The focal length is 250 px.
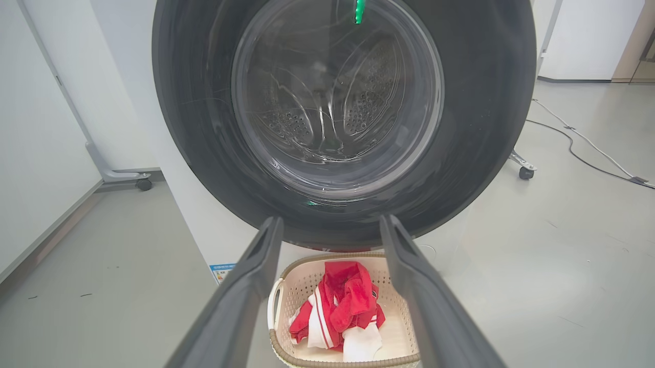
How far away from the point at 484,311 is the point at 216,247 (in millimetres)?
570

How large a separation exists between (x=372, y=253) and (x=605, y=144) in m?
1.540

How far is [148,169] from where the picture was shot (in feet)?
3.042

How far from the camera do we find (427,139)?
36.4 centimetres

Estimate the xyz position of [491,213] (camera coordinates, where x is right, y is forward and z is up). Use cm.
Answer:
(52.4, 79.7, -10.7)

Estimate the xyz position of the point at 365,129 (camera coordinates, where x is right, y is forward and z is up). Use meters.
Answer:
(0.059, 0.409, 0.084)

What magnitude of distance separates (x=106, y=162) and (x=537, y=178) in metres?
1.666

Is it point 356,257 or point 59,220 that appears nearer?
point 356,257

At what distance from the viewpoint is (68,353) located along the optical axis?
0.471 metres

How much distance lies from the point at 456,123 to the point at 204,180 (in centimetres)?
36.0

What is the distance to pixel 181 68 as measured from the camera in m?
0.277

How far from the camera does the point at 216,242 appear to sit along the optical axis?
0.469 meters

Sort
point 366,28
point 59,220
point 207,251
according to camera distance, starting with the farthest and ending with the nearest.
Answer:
1. point 59,220
2. point 207,251
3. point 366,28

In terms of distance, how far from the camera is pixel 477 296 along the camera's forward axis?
0.551 metres

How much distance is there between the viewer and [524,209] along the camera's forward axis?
31.88 inches

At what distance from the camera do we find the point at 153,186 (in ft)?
3.140

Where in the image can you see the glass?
(338, 102)

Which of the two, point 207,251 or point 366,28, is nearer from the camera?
point 366,28
